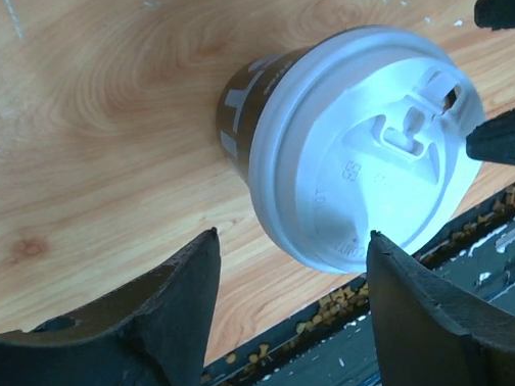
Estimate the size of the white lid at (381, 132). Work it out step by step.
Actual size ≈ 8.2 cm
Edges: (274, 240), (451, 63)
Size in pixels = √((451 - 274)² + (240 - 63)²) = 250 px
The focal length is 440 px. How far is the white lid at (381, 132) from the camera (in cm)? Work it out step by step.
Distance from the camera = focal length · actual size / size in pixels = 440 · 8.2 / 250 = 14.4 cm
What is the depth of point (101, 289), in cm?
22.5
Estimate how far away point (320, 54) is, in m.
0.138
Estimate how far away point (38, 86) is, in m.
0.187
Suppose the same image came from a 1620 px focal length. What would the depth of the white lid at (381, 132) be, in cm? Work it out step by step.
Distance from the camera = focal length · actual size / size in pixels = 1620 · 8.2 / 250 = 53.1 cm
